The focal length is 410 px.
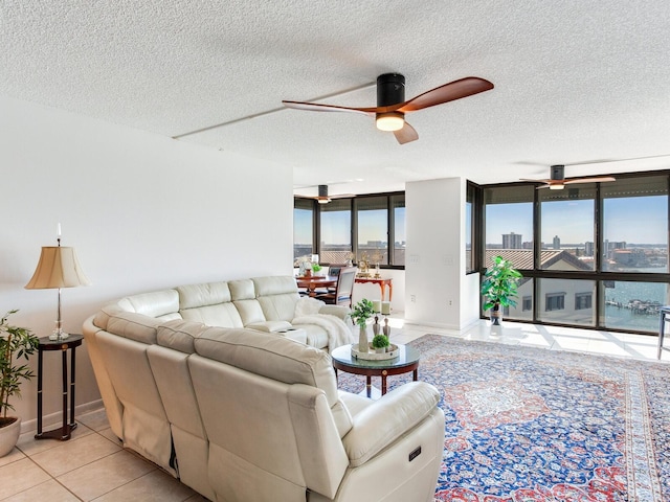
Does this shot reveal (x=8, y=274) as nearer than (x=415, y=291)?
Yes

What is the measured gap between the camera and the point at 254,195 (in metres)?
5.12

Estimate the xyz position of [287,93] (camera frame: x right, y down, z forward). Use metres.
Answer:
(-0.34, -1.13, 2.97)

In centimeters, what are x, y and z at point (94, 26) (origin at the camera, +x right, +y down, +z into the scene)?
(-120, -112, 207)

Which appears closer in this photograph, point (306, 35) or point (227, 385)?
point (227, 385)

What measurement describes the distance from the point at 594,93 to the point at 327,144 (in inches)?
96.0

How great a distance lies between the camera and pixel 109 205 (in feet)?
11.9

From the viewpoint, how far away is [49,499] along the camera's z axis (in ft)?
7.44

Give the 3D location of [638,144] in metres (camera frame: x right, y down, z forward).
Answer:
(3.24, -1.14, 4.42)

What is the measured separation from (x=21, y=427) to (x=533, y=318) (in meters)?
6.99

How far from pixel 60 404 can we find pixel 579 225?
732 cm

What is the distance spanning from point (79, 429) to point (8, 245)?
4.81 feet

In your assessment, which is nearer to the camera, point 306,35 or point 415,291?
point 306,35

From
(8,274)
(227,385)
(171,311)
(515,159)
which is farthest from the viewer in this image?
(515,159)

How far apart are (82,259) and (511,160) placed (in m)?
4.89

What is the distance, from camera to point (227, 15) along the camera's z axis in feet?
6.46

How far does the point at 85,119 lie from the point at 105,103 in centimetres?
45

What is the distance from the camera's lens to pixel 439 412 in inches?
82.4

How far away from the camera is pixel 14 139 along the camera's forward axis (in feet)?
10.0

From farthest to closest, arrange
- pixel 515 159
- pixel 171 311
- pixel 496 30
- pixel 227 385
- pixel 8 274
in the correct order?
pixel 515 159 > pixel 171 311 > pixel 8 274 > pixel 496 30 > pixel 227 385

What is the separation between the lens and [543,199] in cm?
706

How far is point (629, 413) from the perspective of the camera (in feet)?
11.0

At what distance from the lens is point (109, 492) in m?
2.32
